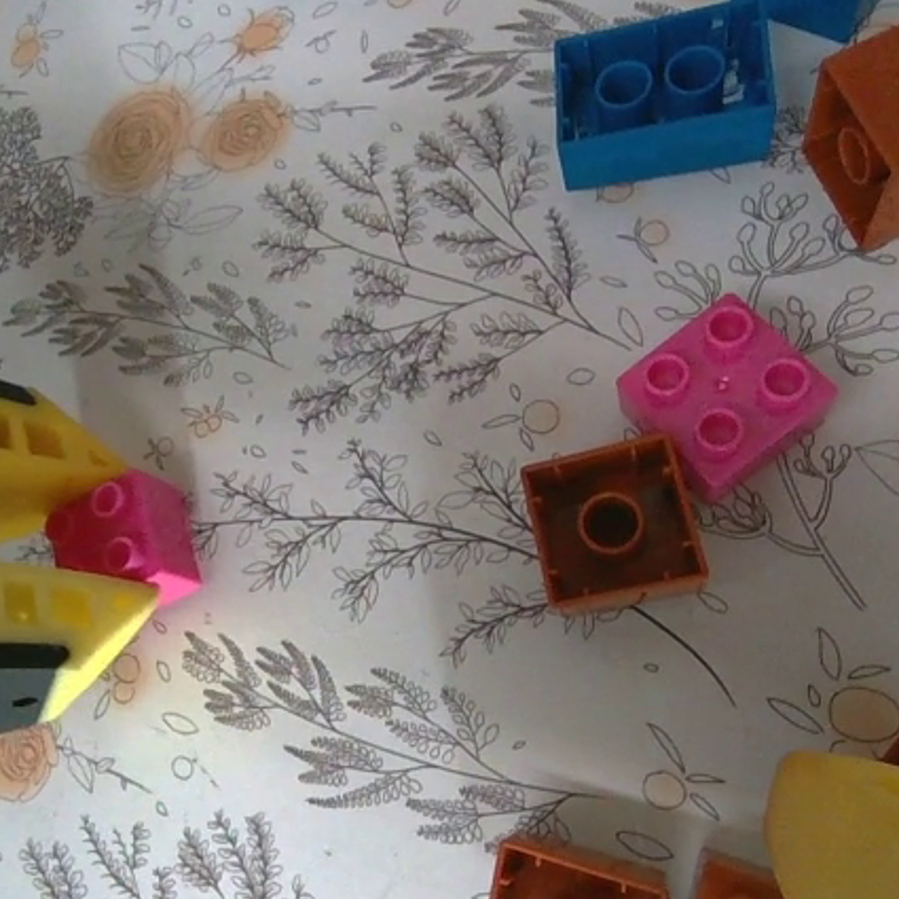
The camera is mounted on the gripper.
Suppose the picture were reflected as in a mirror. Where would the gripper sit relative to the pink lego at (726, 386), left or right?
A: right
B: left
A: right
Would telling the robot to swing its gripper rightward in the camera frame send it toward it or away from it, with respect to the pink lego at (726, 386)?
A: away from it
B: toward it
B: toward it
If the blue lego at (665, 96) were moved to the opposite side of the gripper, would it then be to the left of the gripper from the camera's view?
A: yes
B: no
A: yes
